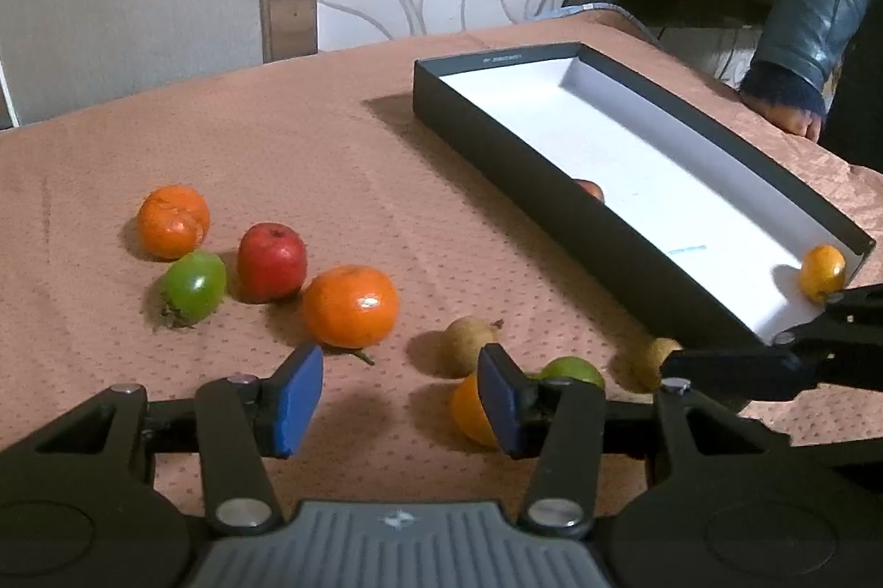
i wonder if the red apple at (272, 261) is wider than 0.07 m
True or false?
False
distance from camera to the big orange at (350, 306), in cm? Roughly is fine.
20 cm
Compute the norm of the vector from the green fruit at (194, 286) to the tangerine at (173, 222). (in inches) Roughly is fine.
2 in
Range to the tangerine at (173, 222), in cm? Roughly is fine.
24 cm
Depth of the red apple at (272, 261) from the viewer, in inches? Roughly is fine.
9 in
